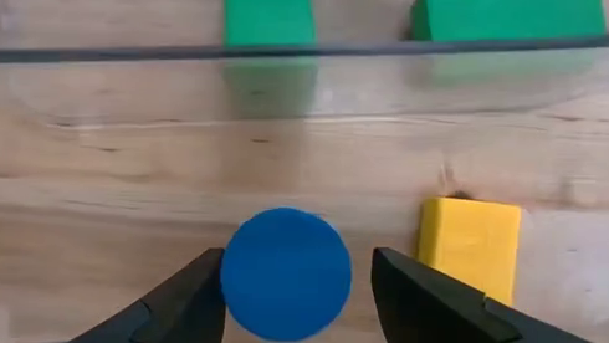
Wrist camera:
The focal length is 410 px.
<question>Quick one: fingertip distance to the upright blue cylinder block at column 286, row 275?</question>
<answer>around 0.018 m</answer>
